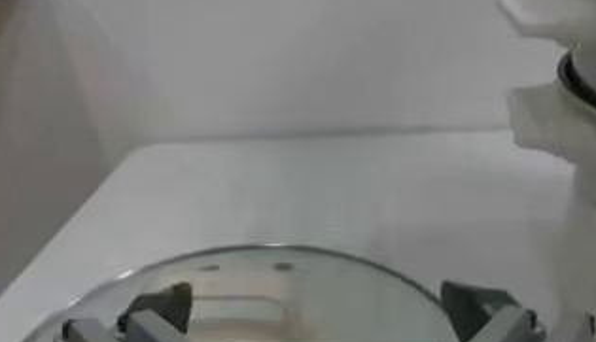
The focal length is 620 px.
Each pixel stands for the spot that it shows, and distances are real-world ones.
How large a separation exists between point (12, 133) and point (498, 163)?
21.70 inches

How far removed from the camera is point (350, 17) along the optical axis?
650mm

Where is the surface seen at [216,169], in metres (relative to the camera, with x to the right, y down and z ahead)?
(-0.084, -0.002, 0.637)

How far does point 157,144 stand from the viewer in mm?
715

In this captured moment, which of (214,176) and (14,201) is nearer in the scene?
(214,176)

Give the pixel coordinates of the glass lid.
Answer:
(245, 305)

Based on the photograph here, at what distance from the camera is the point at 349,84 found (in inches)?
26.63

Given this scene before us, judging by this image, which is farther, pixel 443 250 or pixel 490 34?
pixel 490 34

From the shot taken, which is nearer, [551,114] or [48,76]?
[551,114]

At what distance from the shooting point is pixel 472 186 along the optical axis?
557 mm

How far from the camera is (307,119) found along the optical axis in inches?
27.39

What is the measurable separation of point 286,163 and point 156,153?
15.7cm

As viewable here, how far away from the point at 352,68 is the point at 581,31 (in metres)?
0.399

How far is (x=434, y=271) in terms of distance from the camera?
0.443 metres

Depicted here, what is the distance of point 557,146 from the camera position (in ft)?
1.038

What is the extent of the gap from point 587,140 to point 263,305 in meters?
0.187

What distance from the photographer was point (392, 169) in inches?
23.77

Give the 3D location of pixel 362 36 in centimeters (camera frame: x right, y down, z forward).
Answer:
(6.8, -14.2, 65.6)
